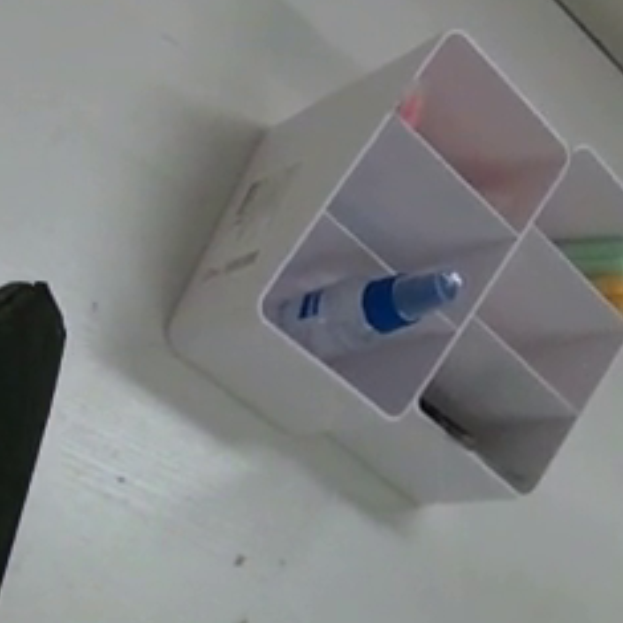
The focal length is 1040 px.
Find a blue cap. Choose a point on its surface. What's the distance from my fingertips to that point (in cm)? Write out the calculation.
Where the fingertips would meet: pixel (367, 303), depth ≈ 14.9 cm
Blue cap: pixel (396, 300), depth ≈ 42.7 cm
Forward = object depth − fingertip depth = 42.7 − 14.9 = 27.8 cm
Right of the fingertips ≈ 0.1 cm
Down from the fingertips ≈ 2.9 cm
Distance = √(forward² + right² + down²) = √(27.8² + 0.1² + 2.9²) = 28.0 cm
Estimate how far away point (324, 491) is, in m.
0.514
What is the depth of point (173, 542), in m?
0.447
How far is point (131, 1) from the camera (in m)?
0.511
